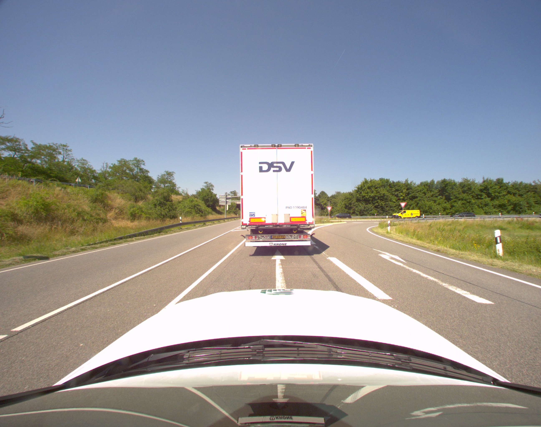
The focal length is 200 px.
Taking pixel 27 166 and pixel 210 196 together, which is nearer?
pixel 27 166

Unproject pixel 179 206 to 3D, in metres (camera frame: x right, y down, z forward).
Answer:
(-16.51, -1.08, 35.30)

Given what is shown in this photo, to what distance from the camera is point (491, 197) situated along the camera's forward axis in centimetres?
5067

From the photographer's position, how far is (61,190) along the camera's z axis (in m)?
17.1

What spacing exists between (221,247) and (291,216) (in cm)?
376

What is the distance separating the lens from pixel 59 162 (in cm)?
3432

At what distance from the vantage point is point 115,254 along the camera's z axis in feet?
26.3

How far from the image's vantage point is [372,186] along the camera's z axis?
168 ft

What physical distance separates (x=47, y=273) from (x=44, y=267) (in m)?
1.08

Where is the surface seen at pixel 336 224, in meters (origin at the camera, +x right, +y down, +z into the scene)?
(8.36, 1.56, 27.08)

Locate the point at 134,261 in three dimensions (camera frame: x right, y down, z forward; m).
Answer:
(-4.70, 1.61, 6.78)

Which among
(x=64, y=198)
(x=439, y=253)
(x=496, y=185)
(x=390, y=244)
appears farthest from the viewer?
(x=496, y=185)

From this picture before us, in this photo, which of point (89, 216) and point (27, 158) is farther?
point (27, 158)

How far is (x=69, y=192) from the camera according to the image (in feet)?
57.5

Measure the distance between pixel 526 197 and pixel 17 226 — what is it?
86738mm

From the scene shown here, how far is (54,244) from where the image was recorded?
32.0 feet

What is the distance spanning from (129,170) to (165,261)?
2400 inches

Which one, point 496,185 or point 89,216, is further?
point 496,185

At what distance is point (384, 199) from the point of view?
1963 inches

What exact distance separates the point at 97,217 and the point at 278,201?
1689 cm

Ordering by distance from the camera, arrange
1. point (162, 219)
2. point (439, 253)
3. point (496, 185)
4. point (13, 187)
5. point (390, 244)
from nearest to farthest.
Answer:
point (439, 253), point (390, 244), point (13, 187), point (162, 219), point (496, 185)

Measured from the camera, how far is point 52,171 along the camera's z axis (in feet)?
91.9

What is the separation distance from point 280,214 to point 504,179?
76397mm
